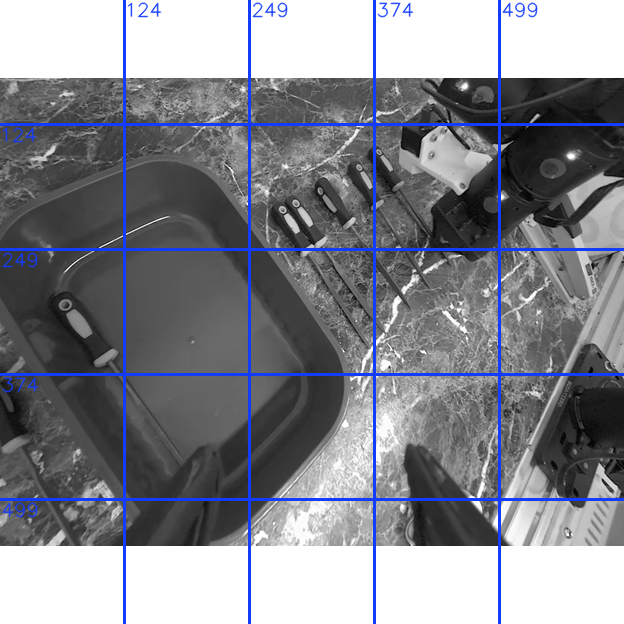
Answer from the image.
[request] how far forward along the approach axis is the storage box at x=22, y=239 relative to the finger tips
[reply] 135 mm
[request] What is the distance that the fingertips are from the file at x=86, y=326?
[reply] 222 mm
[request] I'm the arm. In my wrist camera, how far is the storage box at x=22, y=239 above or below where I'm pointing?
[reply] up 23 mm
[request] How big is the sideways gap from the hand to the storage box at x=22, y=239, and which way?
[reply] left 194 mm
